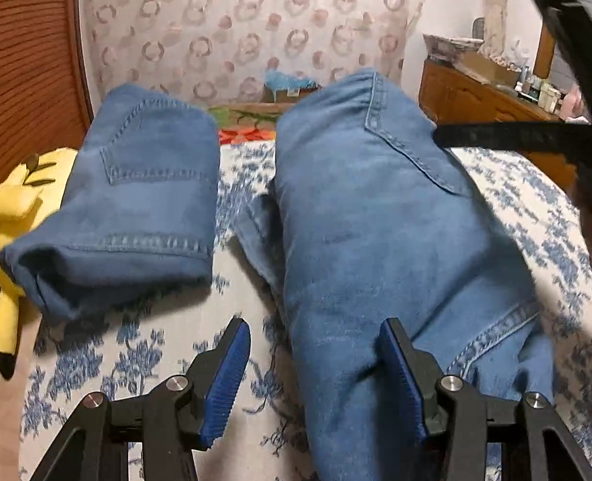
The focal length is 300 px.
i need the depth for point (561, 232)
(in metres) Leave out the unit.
0.29

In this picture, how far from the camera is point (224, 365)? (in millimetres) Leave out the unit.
88

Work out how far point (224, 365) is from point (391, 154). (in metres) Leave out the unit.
0.15

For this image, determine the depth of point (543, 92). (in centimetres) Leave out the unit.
123

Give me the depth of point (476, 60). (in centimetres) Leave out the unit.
150

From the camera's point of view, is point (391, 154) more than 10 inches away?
No

